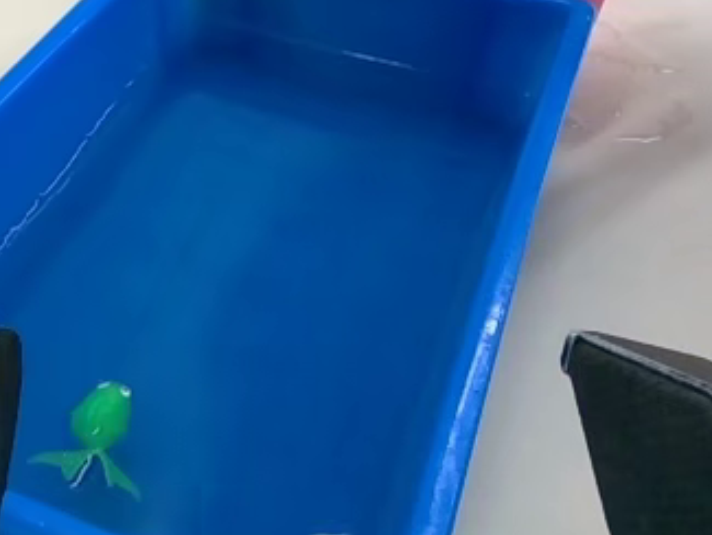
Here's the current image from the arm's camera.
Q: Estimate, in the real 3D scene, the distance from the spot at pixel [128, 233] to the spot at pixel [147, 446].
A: approx. 99 mm
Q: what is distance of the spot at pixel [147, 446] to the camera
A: approx. 262 mm
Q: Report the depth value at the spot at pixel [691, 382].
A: approx. 81 mm
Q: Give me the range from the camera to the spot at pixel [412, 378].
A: approx. 293 mm
